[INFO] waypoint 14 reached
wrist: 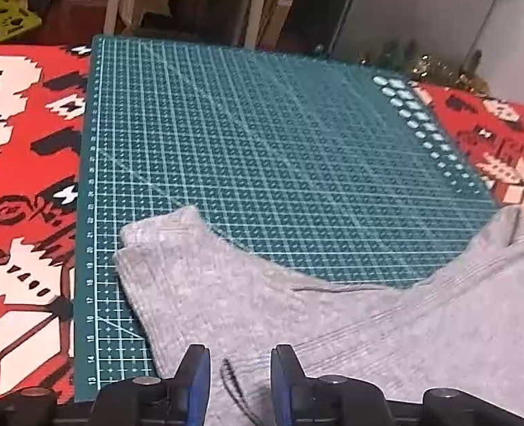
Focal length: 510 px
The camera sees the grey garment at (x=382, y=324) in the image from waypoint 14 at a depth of 23.0 centimetres.
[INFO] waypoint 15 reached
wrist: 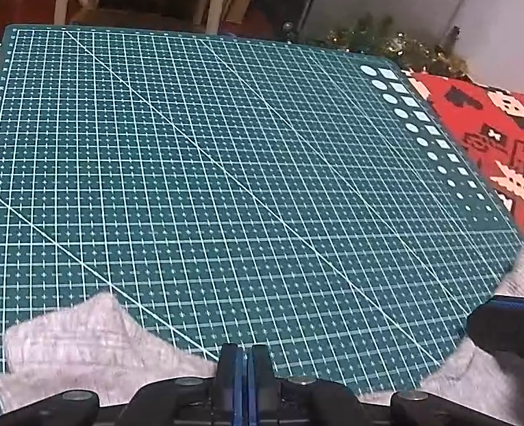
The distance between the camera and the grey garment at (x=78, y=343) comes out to 14.0 centimetres.
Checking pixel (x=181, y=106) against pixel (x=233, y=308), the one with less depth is pixel (x=233, y=308).
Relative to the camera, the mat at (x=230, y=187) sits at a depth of 24.0 centimetres.
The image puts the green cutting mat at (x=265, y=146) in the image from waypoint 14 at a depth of 33.8 centimetres.
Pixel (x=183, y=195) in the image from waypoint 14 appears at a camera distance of 28.4 centimetres.
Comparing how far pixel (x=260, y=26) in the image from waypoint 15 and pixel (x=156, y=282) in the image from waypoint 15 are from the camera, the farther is pixel (x=260, y=26) in the image from waypoint 15.
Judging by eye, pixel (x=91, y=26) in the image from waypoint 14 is 148.8 centimetres from the camera.
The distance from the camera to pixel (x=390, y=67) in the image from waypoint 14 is 141.5 centimetres.
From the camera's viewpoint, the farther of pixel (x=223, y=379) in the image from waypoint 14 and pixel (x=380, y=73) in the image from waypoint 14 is pixel (x=380, y=73) in the image from waypoint 14.
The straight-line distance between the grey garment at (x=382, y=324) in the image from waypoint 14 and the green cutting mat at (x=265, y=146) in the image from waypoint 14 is 15.4 centimetres.
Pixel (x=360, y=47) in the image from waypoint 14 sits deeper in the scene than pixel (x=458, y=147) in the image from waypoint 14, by 116.9 centimetres.
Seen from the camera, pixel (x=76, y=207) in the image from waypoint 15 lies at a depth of 20.5 centimetres.
